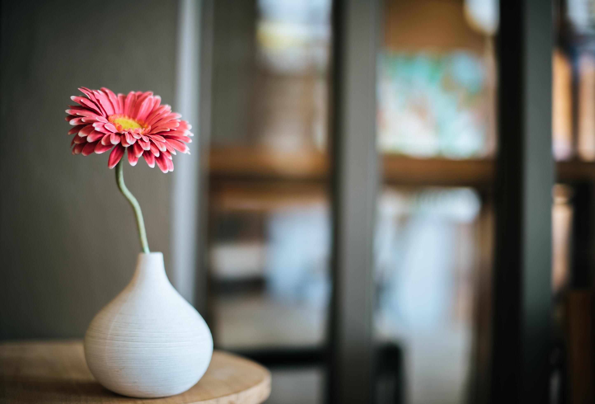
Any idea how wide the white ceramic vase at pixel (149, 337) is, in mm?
98

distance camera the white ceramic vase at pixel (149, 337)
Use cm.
42.2

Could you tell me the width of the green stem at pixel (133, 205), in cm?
0.6

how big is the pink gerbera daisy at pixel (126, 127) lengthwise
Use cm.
10.2

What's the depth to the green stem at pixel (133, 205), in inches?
17.9

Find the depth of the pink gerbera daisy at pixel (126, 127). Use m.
0.439

